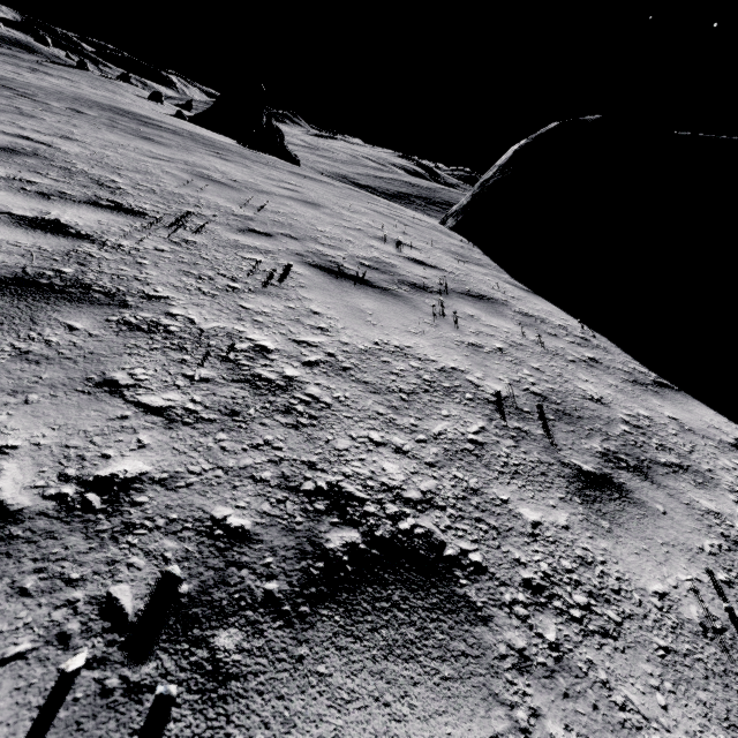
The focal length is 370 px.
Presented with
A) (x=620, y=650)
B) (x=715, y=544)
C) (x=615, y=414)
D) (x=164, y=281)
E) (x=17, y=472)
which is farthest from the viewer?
(x=615, y=414)

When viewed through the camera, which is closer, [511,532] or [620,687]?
[620,687]

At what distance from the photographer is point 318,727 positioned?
0.79 meters

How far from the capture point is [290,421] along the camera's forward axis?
158 centimetres

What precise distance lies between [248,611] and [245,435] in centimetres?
64

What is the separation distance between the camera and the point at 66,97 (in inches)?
527

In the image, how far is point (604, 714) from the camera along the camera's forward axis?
986 mm

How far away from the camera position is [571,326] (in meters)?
4.89

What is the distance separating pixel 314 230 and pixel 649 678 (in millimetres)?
5298

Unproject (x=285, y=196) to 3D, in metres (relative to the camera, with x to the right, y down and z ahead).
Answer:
(-1.55, -3.20, 6.85)

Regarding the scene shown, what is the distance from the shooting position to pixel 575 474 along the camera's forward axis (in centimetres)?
191

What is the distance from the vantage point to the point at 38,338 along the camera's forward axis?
1565mm

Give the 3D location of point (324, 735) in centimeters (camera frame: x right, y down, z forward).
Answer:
(-9, 77, 78)

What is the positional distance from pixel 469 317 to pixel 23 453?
3476mm

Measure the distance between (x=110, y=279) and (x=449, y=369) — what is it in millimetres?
2196

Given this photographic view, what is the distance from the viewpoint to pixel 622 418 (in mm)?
2730

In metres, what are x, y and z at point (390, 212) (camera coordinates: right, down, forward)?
(0.57, -4.14, 9.77)

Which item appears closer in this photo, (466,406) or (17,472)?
(17,472)

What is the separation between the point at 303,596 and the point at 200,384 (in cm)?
99

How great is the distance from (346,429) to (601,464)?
150 cm

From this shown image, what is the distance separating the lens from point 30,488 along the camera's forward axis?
3.34 feet

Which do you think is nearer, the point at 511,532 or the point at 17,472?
the point at 17,472

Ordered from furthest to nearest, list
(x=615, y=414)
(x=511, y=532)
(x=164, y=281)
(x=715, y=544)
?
(x=615, y=414)
(x=164, y=281)
(x=715, y=544)
(x=511, y=532)
